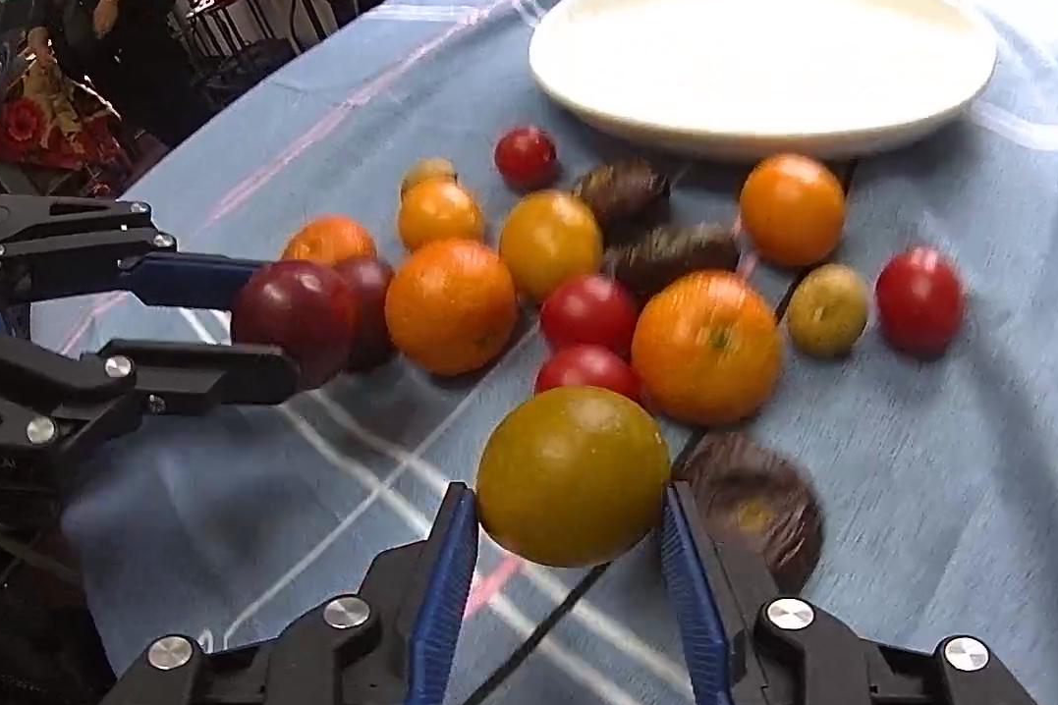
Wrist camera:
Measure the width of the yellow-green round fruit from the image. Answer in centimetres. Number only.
3.6

